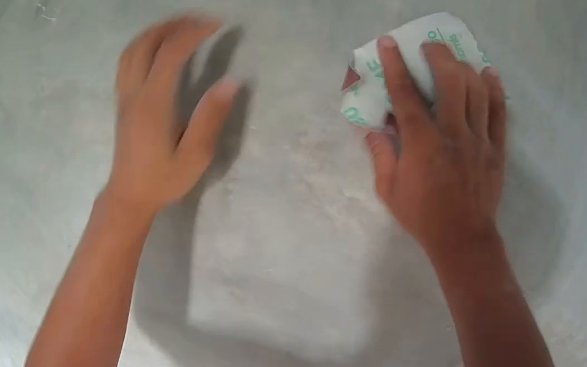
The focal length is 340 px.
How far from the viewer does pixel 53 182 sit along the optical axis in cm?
37.2

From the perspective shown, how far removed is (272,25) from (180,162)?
0.135 meters

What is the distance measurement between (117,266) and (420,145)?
24.8 cm

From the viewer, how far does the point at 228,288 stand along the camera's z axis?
372mm

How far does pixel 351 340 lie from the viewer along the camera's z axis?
362 millimetres

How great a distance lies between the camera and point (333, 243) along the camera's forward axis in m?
0.324

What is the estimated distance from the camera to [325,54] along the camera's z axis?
266mm

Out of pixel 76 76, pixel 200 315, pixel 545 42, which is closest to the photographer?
pixel 545 42

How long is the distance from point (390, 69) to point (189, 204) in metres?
0.233

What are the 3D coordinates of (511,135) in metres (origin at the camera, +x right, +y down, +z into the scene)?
(0.189, -0.046, 0.252)

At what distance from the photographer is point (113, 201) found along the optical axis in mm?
235

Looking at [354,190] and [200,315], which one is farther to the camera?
[200,315]

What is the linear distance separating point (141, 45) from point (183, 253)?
234mm

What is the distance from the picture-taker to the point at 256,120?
298mm

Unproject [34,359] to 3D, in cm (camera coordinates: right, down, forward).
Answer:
(-23.3, 15.3, 21.3)

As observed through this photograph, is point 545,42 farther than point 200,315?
No

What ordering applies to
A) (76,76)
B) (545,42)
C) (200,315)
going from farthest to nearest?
(200,315)
(76,76)
(545,42)

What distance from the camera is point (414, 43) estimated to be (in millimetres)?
244

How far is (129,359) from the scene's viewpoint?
1.589 feet

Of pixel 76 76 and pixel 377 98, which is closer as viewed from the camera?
pixel 377 98

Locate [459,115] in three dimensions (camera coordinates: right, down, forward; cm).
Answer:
(11.6, -4.9, 21.6)

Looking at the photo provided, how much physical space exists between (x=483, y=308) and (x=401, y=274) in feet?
0.373

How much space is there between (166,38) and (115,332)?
0.831ft
